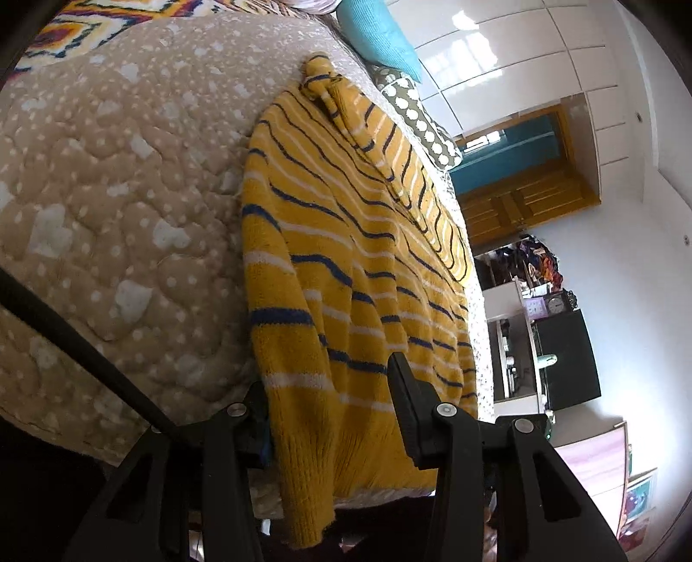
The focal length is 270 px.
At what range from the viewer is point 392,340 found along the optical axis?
0.585ft

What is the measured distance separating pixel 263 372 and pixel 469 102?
8.451ft

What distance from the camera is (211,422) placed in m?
0.068

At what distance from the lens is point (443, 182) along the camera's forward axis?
89.3cm

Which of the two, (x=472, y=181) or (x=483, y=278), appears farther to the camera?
(x=472, y=181)

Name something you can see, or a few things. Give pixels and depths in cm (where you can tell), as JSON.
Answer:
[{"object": "yellow knit sweater", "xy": [346, 241], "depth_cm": 15.5}, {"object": "wooden door", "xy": [527, 202], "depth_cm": 253.0}, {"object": "dotted olive cushion", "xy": [419, 116], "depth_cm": 68.8}, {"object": "cluttered shelf", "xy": [536, 302], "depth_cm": 196.7}, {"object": "beige dotted quilt", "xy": [113, 182]}, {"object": "teal pillow", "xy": [381, 39]}]

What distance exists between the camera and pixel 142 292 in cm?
7.1

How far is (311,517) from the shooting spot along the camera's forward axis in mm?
68

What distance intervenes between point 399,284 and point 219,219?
15.7 centimetres

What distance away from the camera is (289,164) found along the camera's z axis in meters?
0.161

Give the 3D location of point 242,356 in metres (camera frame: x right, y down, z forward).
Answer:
(-0.041, 0.027, 0.101)

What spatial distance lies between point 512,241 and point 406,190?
103.22 inches

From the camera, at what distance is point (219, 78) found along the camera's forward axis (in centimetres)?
13.2

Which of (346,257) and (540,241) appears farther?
(540,241)

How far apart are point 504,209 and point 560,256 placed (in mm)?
941

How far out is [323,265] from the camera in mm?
137

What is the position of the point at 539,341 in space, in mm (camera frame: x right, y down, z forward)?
(1595, 410, 1718)

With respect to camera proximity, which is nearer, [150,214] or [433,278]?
[150,214]
